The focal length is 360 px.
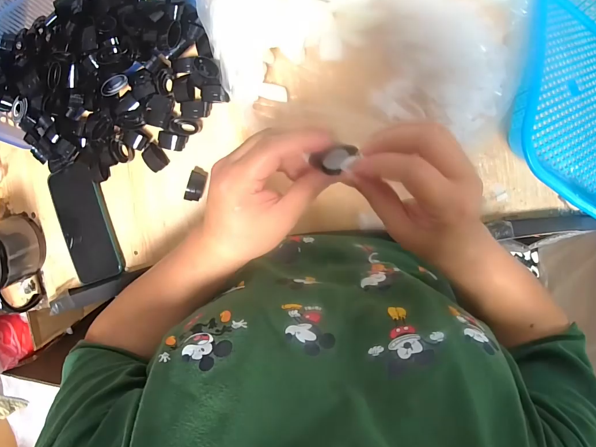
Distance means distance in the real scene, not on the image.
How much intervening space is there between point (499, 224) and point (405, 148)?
25.7cm

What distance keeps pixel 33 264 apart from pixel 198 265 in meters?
0.317

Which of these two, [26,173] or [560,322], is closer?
[560,322]

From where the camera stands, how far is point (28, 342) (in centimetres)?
46.9

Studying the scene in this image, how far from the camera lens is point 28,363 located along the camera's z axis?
473 mm

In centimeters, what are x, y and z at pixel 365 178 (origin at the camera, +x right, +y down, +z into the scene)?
(4.5, -3.0, 23.2)

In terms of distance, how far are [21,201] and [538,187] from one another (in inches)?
28.75

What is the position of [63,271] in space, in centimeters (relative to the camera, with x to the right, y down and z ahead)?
(-32.6, 5.5, 41.3)

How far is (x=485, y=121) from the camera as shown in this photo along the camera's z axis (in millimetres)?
372

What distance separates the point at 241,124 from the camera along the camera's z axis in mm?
384

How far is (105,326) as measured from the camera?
0.932ft

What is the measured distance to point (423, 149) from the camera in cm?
20.7

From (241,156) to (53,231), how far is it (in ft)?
1.126

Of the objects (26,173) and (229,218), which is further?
(26,173)

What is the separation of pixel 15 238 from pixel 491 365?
59.5cm

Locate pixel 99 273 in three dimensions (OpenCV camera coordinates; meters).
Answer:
(-0.257, 0.057, 0.405)

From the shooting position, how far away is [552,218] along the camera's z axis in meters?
0.419

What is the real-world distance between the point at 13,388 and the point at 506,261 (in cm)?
107.7

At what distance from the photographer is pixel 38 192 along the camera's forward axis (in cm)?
39.5

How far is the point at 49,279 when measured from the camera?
419 millimetres
